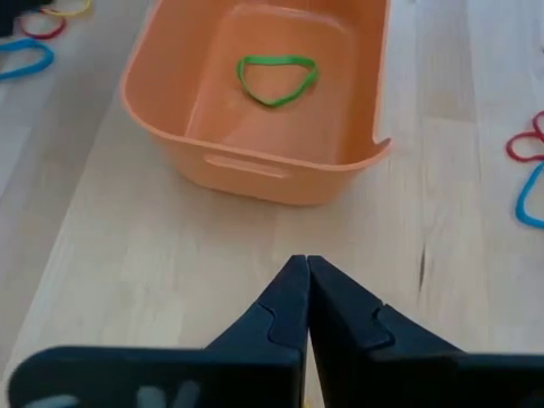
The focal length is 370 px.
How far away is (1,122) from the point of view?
263mm

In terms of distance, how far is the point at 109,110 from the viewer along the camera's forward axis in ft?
0.894

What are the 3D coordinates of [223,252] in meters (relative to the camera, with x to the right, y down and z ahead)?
(-0.031, 0.031, 0.235)

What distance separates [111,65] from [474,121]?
28.9 centimetres

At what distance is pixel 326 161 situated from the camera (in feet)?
0.858

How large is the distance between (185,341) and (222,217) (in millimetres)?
81

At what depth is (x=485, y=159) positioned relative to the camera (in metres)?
0.274

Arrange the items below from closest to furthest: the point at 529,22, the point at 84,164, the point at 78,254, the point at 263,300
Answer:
the point at 263,300
the point at 78,254
the point at 84,164
the point at 529,22

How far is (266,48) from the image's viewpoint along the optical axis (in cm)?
30.0

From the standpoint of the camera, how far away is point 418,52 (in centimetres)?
31.2

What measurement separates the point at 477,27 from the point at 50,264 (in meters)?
0.388

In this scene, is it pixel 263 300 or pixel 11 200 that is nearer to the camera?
pixel 263 300

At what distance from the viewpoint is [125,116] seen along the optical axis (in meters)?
0.271

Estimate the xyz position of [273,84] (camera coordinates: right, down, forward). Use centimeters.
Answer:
(0.1, -9.3, 28.7)

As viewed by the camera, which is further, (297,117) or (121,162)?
(297,117)

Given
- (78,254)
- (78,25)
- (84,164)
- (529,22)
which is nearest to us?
(78,254)

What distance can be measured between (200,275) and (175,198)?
56 millimetres

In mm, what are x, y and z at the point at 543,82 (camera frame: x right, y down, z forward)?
(223, -100, 307)

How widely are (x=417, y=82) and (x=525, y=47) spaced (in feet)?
0.360

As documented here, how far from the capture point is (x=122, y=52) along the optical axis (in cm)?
29.5

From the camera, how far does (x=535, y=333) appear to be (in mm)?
226
